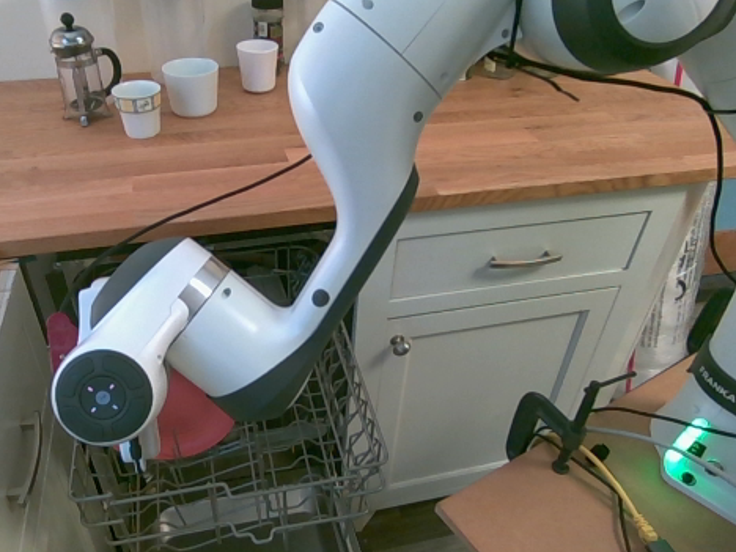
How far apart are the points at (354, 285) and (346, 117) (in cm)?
12.8
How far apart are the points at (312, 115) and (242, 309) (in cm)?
16.7
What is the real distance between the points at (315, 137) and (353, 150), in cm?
2.7
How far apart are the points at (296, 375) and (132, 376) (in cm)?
12.9
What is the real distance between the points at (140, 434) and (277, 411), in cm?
17.8
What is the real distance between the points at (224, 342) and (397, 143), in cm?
20.0
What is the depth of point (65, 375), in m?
0.435
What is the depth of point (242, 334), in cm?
48.8
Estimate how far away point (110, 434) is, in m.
0.443
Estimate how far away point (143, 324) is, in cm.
45.7
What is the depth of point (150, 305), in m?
0.466
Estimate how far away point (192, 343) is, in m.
0.484
